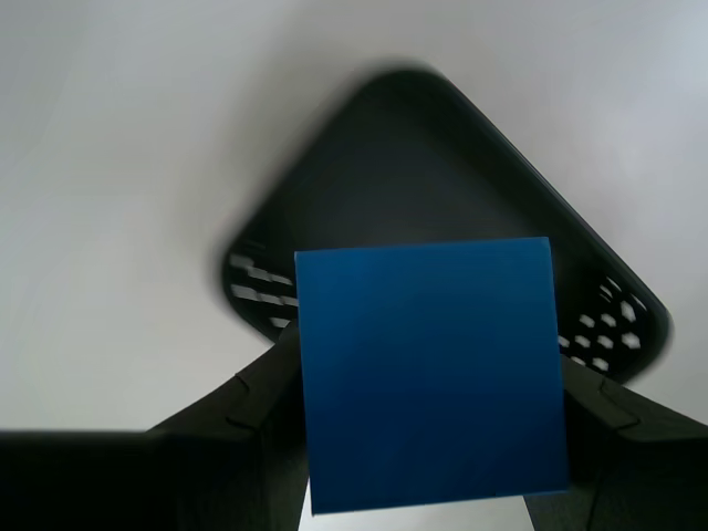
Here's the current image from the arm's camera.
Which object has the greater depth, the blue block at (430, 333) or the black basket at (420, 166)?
the black basket
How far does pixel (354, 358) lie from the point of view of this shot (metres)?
around 0.069 metres
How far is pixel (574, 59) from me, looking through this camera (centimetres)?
around 21.6 centimetres
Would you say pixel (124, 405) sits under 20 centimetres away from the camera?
no
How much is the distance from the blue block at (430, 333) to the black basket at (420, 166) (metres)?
around 0.179 metres
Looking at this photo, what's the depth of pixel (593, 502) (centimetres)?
around 6.2 centimetres
